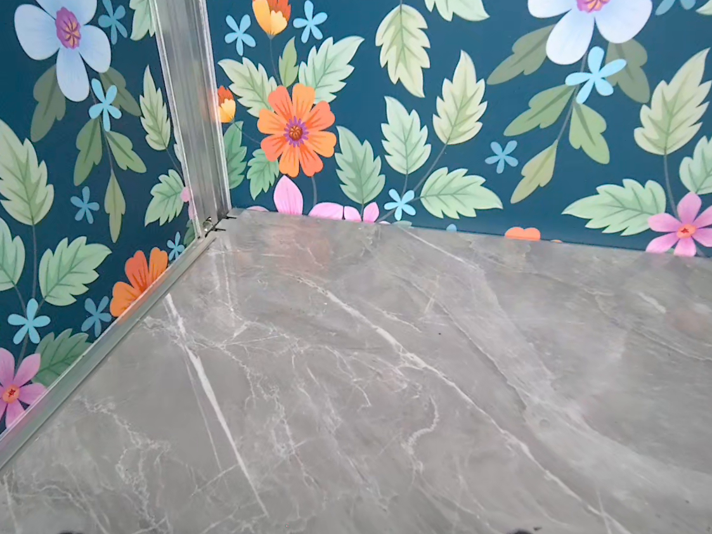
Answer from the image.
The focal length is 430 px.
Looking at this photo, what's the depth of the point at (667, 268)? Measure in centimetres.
39.4

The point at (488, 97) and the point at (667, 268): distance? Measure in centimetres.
20.2

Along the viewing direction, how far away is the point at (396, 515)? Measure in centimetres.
19.7

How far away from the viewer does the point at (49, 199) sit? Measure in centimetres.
30.7

